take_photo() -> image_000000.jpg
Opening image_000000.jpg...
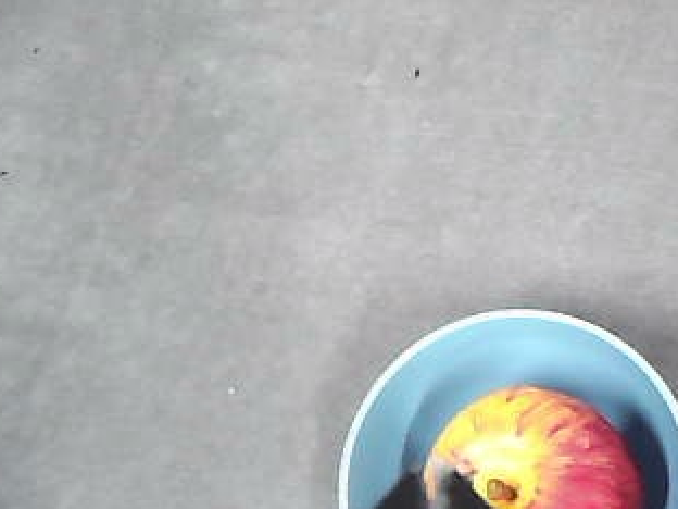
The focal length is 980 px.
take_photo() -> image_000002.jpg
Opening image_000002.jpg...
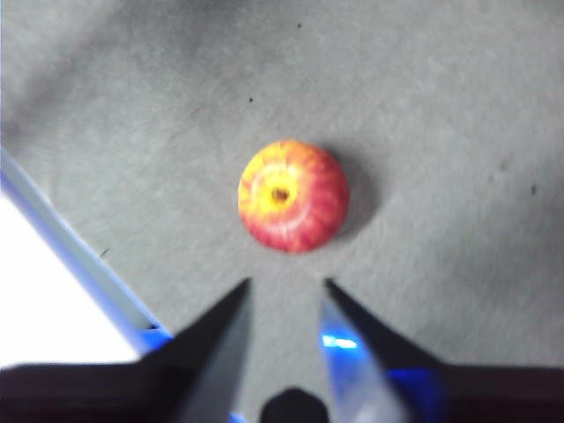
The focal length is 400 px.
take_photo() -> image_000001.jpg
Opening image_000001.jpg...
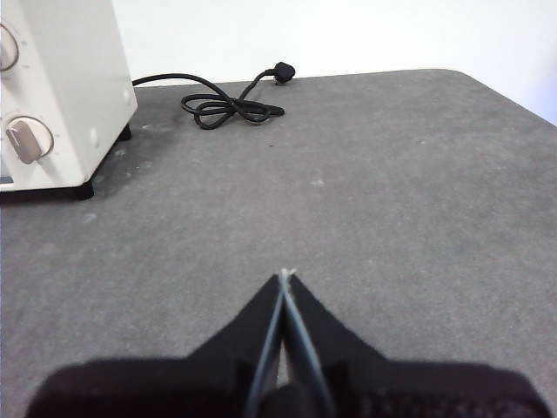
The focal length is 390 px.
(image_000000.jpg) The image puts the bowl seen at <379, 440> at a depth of 354 millimeters.
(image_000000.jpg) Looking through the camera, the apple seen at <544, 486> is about 303 millimeters away.
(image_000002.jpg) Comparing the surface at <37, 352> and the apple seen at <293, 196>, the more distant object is the surface at <37, 352>.
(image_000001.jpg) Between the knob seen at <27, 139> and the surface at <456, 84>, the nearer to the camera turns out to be the knob seen at <27, 139>.
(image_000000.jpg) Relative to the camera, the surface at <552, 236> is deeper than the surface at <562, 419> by 94 millimeters.
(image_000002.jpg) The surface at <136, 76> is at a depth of 358 millimeters.
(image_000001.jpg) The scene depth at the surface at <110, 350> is 247 millimeters.
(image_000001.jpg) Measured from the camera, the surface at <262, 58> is 705 millimeters away.
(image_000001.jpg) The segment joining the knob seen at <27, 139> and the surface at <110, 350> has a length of 196 millimeters.
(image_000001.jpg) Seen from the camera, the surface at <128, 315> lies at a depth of 270 millimeters.
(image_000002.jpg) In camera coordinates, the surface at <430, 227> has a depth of 282 millimeters.
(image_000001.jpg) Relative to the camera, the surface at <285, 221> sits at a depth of 358 millimeters.
